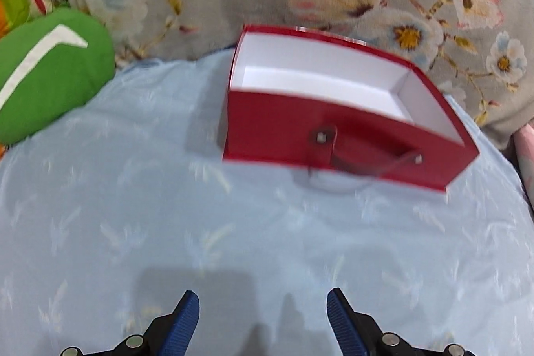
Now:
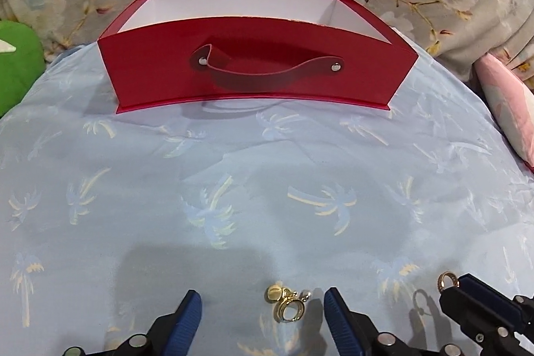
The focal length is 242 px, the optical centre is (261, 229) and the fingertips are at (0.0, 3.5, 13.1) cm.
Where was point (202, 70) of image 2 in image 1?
[317, 145]
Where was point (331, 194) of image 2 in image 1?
[408, 278]
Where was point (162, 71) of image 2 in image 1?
[280, 136]
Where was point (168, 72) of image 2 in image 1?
[286, 138]
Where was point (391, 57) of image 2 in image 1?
[459, 155]
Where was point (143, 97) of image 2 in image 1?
[252, 151]
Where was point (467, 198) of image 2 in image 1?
[494, 276]
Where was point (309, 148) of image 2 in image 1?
[393, 235]
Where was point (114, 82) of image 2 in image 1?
[229, 132]
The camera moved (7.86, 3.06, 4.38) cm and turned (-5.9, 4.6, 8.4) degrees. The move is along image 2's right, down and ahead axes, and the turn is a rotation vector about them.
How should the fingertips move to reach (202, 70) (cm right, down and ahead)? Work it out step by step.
Match in image 1: (317, 145)
Lens distortion: too large to triangulate
Estimated depth ≈ 18.7 cm
Right of the camera ≈ -5.6 cm
Down from the camera ≈ -14.9 cm
From the fingertips = (right, down, depth) - fingertips = (-5.6, -14.9, 18.7) - (0.0, 3.5, 13.1) = (-5.6, -18.4, 5.6) cm
Between the fingers? no
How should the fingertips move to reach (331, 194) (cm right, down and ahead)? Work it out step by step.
Match in image 1: (408, 278)
Lens distortion: too large to triangulate
Estimated depth ≈ 17.0 cm
Right of the camera ≈ 5.1 cm
Down from the camera ≈ -2.5 cm
From the fingertips = (right, down, depth) - fingertips = (5.1, -2.5, 17.0) - (0.0, 3.5, 13.1) = (5.1, -6.0, 3.9) cm
Between the fingers? no
